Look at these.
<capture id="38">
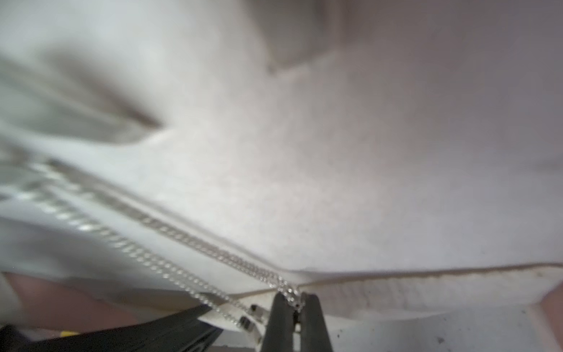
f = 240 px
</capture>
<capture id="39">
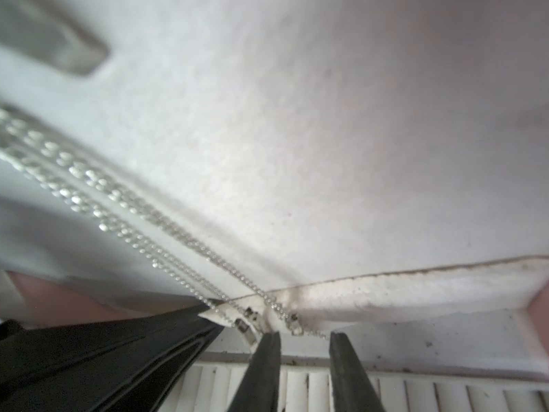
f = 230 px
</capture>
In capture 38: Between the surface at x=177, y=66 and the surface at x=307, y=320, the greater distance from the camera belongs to the surface at x=307, y=320.
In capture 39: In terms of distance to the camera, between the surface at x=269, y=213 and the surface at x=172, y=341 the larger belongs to the surface at x=172, y=341.
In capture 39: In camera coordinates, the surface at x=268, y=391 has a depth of 70 mm.
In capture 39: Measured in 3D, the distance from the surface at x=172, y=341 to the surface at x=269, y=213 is 111 mm.
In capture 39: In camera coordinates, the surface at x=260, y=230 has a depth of 71 mm.
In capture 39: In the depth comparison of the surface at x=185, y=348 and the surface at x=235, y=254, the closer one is the surface at x=235, y=254.
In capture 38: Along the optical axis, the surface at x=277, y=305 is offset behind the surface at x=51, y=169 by 37 mm.
